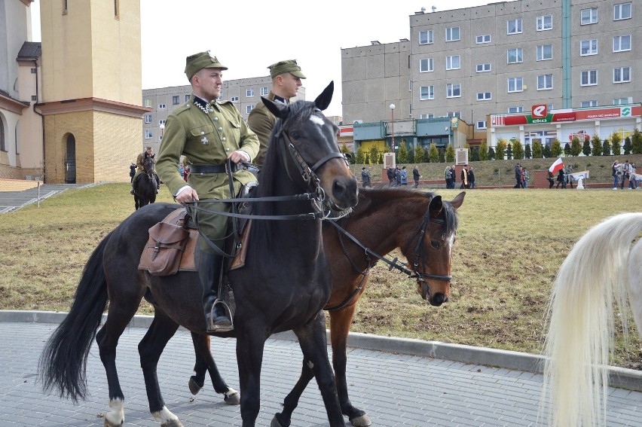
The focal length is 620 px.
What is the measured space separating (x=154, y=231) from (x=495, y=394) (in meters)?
3.73

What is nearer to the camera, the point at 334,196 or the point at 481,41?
the point at 334,196

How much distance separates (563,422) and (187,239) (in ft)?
10.2

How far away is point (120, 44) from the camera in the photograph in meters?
47.9

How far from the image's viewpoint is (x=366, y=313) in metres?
9.53

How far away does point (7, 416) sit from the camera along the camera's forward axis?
235 inches

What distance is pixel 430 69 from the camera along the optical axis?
6919 cm

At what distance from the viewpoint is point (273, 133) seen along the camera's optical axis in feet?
14.5

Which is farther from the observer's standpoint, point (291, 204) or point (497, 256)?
point (497, 256)

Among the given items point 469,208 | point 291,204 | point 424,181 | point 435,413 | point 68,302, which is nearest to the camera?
point 291,204

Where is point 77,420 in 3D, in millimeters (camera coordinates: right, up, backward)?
(-2313, -1972, -5895)

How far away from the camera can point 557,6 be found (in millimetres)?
63000

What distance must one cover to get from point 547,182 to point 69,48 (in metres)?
35.8

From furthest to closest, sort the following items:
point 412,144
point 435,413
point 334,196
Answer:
1. point 412,144
2. point 435,413
3. point 334,196

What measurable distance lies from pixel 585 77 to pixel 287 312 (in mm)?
66257

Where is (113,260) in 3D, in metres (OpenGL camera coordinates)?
(-1.94, -0.44, -5.78)

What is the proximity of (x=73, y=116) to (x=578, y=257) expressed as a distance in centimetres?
4842

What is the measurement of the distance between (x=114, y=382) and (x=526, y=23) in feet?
219

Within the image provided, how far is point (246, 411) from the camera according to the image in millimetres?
4359

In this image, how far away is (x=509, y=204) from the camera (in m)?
22.5

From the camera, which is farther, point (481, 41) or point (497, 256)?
point (481, 41)

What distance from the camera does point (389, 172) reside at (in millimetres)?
41031

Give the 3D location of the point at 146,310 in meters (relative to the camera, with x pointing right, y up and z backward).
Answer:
(-3.05, -1.70, -10.81)
